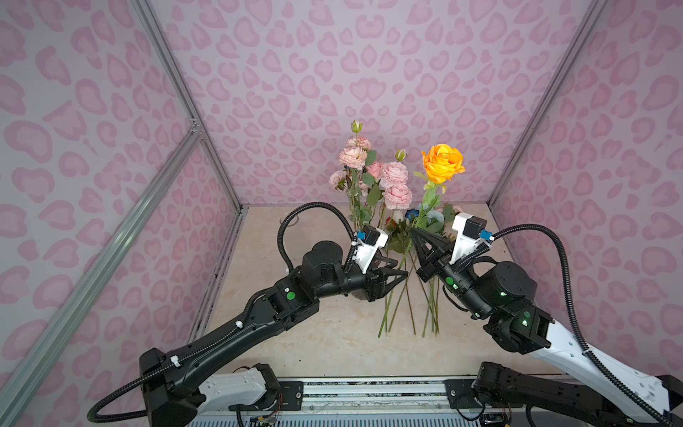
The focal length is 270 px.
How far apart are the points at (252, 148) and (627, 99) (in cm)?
114.6
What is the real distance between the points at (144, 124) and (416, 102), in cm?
82.9
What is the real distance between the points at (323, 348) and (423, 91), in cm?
90.4
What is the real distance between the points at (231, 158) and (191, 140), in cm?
19.7
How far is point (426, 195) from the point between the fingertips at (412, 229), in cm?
8.7
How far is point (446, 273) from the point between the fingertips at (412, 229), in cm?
11.4
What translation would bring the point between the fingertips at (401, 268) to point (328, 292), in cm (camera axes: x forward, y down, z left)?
-7.6, 3.6, 16.0
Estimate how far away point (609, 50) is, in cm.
70.9
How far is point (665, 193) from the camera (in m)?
0.597
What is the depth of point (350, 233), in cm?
52.3
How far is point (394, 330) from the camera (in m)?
0.869
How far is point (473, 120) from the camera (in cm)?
96.7
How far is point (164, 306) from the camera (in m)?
0.807
